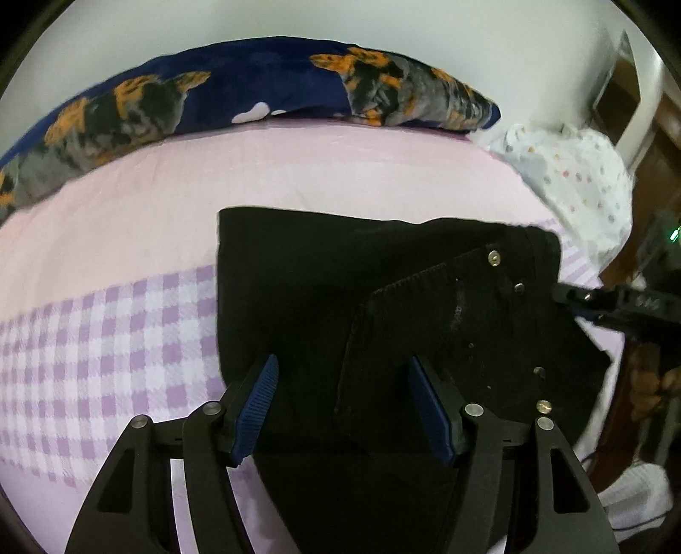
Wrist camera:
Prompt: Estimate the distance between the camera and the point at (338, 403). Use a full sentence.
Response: Relative to the camera, the point at (338, 403) sits at a depth of 116 mm.

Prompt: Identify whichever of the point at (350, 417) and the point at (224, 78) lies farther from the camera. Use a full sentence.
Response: Of the point at (350, 417) and the point at (224, 78), the one farther from the camera is the point at (224, 78).

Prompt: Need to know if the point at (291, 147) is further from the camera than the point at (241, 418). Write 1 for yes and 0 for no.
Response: 1

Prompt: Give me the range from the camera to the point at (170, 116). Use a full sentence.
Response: Seen from the camera, the point at (170, 116) lies at a depth of 212 mm.

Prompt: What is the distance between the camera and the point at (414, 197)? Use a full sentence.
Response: In this image, the depth of the point at (414, 197) is roughly 271 mm.

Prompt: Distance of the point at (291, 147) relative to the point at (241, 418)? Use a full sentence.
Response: The direct distance between the point at (241, 418) and the point at (291, 147) works out to 291 mm.

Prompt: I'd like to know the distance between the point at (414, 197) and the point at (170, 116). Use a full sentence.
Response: A straight line from the point at (414, 197) to the point at (170, 116) would be 310 mm long.

